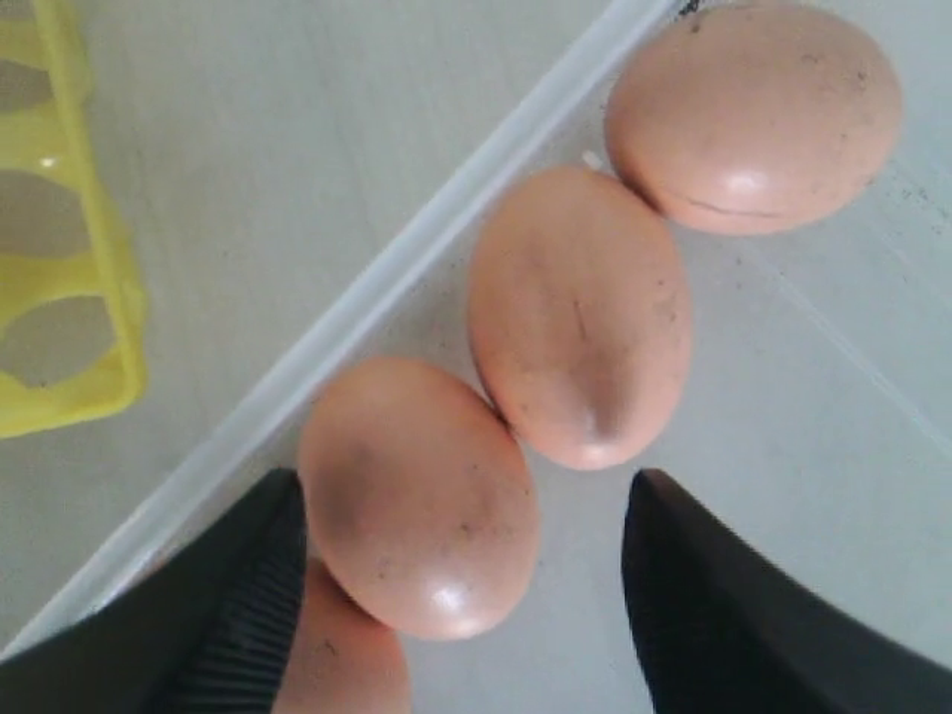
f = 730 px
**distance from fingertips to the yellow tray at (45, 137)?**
The yellow tray at (45, 137) is 12.1 centimetres away.

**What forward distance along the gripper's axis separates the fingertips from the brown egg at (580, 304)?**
Something like 1.7 centimetres.

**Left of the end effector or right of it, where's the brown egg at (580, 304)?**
Should be right.

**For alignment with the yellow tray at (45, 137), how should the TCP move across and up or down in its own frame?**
Move 9.0 centimetres to the left and 5.5 centimetres up.

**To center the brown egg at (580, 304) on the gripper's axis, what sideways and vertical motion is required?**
The in-plane displacement from the gripper axis to the brown egg at (580, 304) amounts to 1.9 centimetres to the right and 3.2 centimetres up.

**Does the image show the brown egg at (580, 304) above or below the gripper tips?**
In the image, the brown egg at (580, 304) is above the gripper tips.

